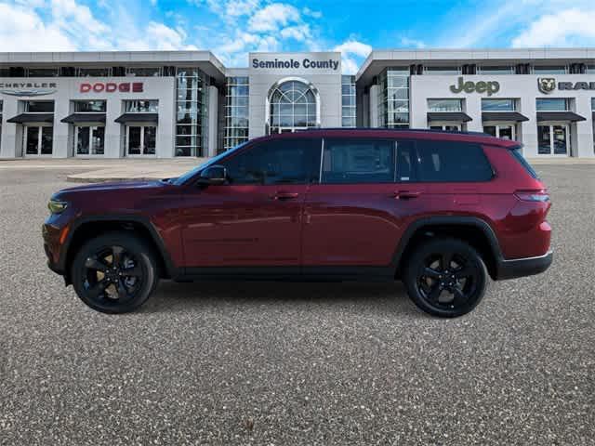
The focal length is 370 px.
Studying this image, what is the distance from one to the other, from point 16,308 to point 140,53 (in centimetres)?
4326

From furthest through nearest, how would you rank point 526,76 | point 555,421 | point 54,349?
point 526,76 > point 54,349 > point 555,421

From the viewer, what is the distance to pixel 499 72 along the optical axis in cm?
4131

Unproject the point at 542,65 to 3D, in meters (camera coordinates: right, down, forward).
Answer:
(27.10, -17.43, 41.41)

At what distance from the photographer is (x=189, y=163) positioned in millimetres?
29656

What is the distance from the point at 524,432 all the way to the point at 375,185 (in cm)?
218

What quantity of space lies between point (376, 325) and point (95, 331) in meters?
2.39

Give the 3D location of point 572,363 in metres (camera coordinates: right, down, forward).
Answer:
(1.92, 0.98, 2.62)

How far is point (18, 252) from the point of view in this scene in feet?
19.0

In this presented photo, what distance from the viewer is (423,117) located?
39.5m

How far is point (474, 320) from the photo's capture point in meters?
3.39

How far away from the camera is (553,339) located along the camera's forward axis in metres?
2.99

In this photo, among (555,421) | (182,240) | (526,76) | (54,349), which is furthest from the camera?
(526,76)

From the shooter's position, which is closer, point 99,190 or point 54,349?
point 54,349

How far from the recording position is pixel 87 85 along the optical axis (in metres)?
40.1

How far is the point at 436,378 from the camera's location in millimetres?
2445

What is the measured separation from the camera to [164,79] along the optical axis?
130ft

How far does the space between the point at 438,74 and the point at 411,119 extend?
21.2 ft

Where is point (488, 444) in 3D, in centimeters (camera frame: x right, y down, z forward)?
(94, 109, 185)

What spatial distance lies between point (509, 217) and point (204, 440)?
3.12 metres

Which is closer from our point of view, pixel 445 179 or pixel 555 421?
pixel 555 421

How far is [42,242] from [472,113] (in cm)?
4183

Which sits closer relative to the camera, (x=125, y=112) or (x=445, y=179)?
(x=445, y=179)
